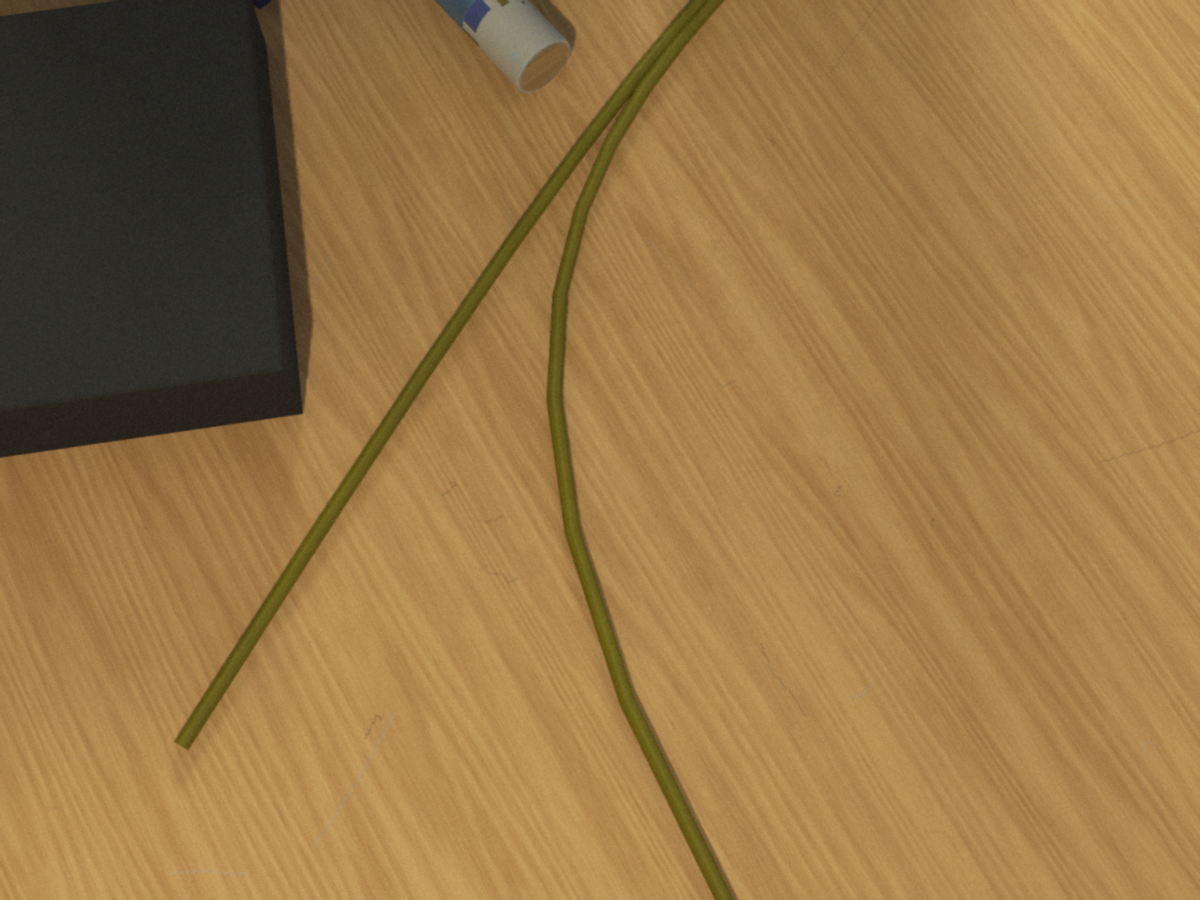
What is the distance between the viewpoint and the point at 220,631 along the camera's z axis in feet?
1.572

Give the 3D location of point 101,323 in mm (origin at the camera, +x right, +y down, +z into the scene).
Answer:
(-137, -35, 476)

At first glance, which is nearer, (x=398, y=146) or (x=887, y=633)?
(x=887, y=633)

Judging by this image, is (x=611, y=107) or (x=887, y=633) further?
(x=611, y=107)

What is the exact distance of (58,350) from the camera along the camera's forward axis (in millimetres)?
473

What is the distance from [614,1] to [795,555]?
0.191 meters

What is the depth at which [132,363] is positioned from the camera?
47.2cm

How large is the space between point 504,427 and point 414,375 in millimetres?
30

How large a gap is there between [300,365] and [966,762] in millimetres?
219

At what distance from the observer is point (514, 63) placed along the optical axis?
52.4 centimetres

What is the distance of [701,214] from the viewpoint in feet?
1.719

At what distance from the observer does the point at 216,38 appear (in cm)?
50.9

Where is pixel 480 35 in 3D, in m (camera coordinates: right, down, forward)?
(-0.037, -0.127, 0.530)

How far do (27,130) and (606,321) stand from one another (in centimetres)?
17.5

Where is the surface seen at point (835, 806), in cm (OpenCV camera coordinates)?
(6.3, 9.5, 46.0)

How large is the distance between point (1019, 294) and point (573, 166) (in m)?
0.139

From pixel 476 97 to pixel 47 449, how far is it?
0.168m

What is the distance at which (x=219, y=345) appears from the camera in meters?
0.473

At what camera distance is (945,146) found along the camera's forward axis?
531 mm

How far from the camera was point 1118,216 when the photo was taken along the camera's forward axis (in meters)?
0.522
